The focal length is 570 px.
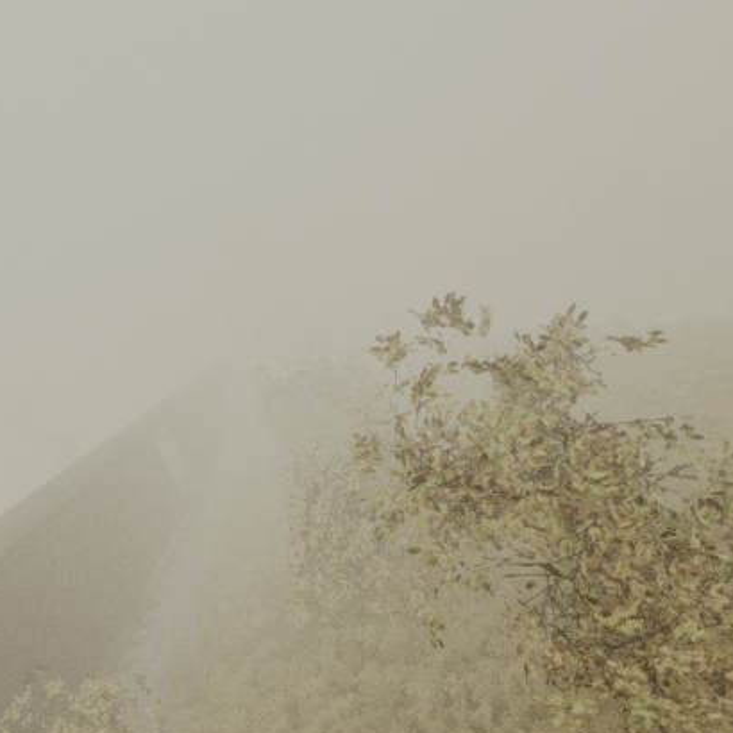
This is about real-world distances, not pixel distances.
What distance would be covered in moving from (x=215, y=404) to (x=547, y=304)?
25.9 m

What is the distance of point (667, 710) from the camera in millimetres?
6383

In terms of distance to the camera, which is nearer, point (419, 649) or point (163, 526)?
point (419, 649)

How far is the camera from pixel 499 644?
11.4 meters

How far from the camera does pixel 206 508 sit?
27.0 metres

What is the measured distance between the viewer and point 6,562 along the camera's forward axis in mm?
11799

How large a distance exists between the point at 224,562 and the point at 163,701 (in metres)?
6.46

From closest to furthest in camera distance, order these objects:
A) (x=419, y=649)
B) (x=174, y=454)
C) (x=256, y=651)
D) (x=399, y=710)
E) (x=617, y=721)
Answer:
(x=617, y=721)
(x=399, y=710)
(x=419, y=649)
(x=256, y=651)
(x=174, y=454)

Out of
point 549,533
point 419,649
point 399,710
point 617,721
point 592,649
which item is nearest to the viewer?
point 549,533

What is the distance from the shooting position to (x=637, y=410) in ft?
59.7

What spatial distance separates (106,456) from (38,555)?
6752mm

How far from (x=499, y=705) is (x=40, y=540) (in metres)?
10.4

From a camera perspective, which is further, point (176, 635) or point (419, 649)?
point (176, 635)

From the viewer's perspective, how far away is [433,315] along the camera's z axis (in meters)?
6.44

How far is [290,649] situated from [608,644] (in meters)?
9.06

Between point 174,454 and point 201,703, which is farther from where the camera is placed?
point 174,454

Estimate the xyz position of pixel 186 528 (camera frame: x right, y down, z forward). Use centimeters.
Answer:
(-791, 697, 2502)
